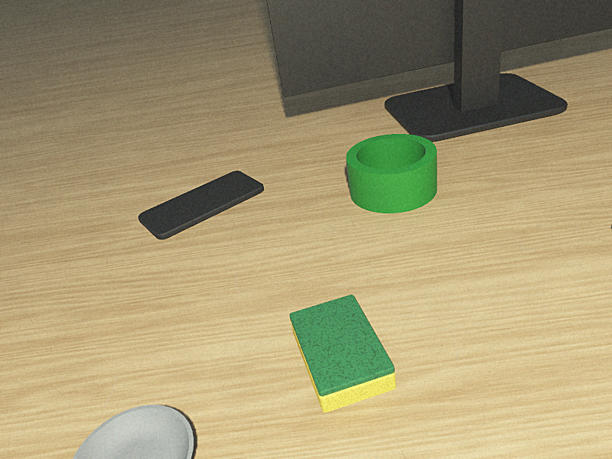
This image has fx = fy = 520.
distance the sponge at pixel [342, 353] and the phone at pixel [199, 204]
(in cm) Use a full sentence.

The sponge at pixel [342, 353] and the phone at pixel [199, 204] are 31.7 centimetres apart.

Given the sponge at pixel [342, 353] and the phone at pixel [199, 204], return the one farther from the camera. Use a full sentence.

For the sponge at pixel [342, 353] versus the phone at pixel [199, 204], the deeper object is the phone.

Now find how far point [353, 154] is from the monitor at pixel [427, 40]. (in cm) Use a full sentence.

distance from the monitor at pixel [427, 40] to point [353, 154] is roughly 22.9 centimetres

camera to point [353, 154] distance pls
(in cm) Tell me briefly.

The camera is separated from point [353, 154] by 59.1 centimetres.

What's the as-the-crow-flies distance from point [219, 436] to point [457, 210] (cm)? Use a full sentence.

The actual distance between point [219, 436] and point [457, 210] is close to 33.3 centimetres.

